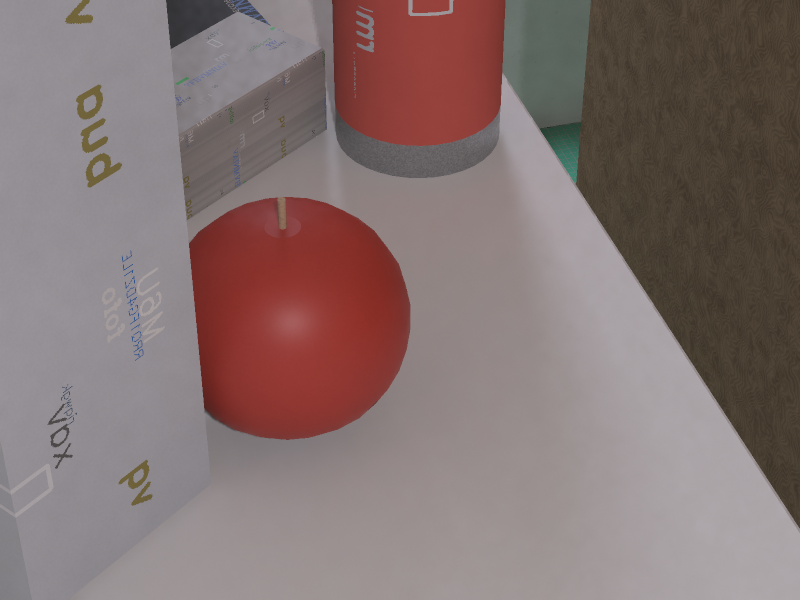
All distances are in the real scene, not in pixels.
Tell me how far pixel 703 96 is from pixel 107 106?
0.77 metres

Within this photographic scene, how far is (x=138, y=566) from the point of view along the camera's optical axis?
1.684 feet

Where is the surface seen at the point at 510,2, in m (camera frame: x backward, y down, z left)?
(-2.227, -0.382, -0.142)

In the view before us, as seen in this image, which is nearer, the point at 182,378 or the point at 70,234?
the point at 70,234

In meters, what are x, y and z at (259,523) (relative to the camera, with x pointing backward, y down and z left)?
(-0.527, 0.068, 0.043)

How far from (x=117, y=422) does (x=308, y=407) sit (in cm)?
6.1

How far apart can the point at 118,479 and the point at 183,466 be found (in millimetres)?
29

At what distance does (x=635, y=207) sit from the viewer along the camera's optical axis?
1298 millimetres

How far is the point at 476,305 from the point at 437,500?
0.10 meters

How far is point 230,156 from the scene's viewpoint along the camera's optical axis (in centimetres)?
65.0

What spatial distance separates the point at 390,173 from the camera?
26.33 inches

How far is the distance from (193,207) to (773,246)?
53.6 cm

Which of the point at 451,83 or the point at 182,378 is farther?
the point at 451,83

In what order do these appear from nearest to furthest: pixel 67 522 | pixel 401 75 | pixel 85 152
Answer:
1. pixel 85 152
2. pixel 67 522
3. pixel 401 75

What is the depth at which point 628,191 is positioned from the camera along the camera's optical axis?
130.6cm

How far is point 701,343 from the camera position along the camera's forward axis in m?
1.22

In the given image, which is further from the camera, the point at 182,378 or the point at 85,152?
the point at 182,378

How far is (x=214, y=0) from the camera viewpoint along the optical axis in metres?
0.74

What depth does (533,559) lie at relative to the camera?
516mm

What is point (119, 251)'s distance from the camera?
17.99 inches

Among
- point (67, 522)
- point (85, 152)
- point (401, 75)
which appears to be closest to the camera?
point (85, 152)

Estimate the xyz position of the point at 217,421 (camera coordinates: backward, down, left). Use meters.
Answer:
(-0.562, 0.039, 0.059)

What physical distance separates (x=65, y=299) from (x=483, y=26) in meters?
0.24
